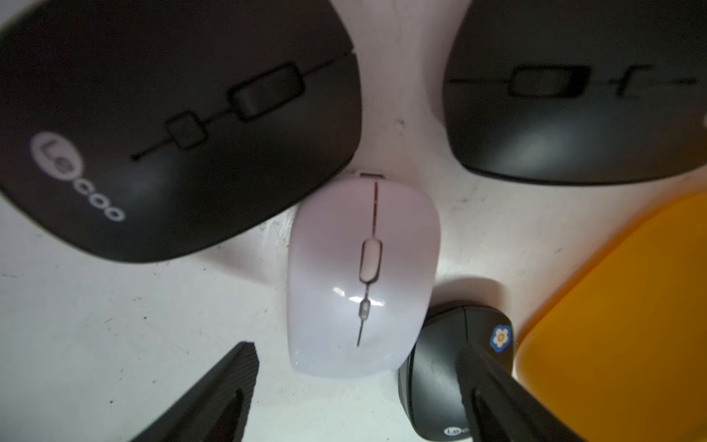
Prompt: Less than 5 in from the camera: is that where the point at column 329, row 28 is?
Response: Yes

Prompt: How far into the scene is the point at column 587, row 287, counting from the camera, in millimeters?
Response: About 123 mm

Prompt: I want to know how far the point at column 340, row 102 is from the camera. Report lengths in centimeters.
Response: About 6.5 cm

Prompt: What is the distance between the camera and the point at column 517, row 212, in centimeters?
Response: About 10.9 cm

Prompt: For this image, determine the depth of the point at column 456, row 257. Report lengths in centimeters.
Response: About 11.8 cm

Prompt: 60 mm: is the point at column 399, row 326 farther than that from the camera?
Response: Yes

